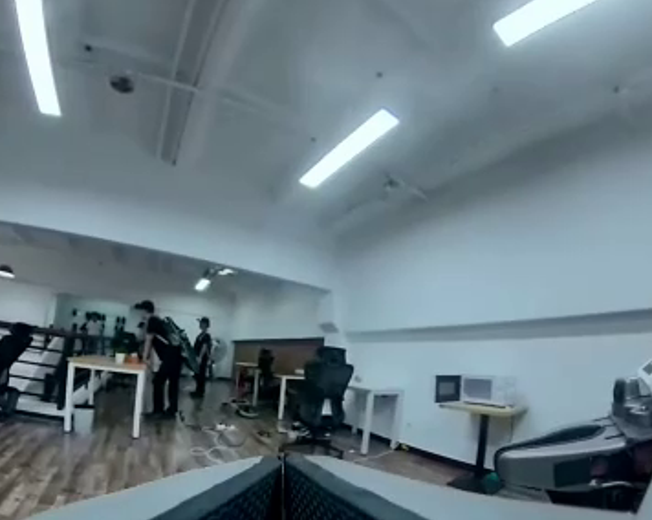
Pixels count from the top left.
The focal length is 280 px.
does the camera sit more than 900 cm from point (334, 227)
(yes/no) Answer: No.
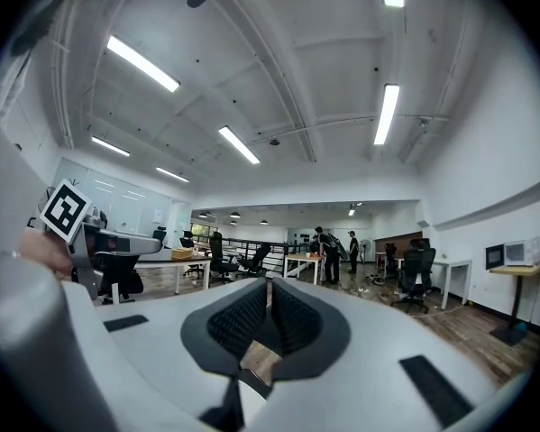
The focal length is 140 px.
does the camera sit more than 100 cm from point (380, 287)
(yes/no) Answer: Yes.
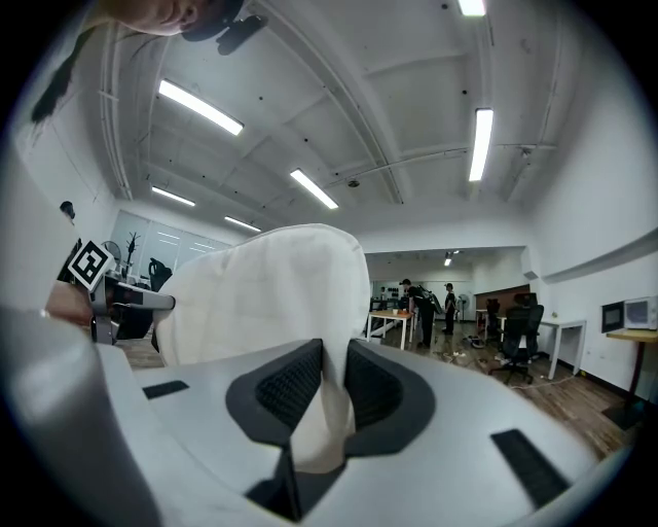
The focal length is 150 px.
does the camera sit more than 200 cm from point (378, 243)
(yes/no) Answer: Yes.
